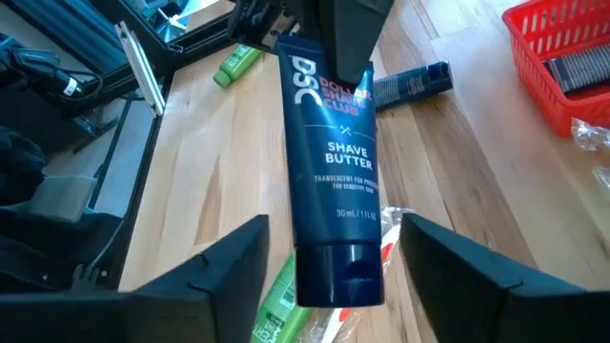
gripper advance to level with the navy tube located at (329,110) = 2.2 centimeters.
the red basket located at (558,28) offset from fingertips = Right by 19.9 centimeters, then up by 7.9 centimeters, then forward by 19.2 centimeters.
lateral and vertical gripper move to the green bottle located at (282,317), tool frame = Left by 3.2 centimeters, then down by 13.0 centimeters.
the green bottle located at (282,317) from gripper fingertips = 15.8 centimeters.
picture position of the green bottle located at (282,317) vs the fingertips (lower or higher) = Lower.
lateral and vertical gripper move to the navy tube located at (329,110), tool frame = Left by 0.4 centimeters, then up by 3.6 centimeters.
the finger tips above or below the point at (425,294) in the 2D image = Above.
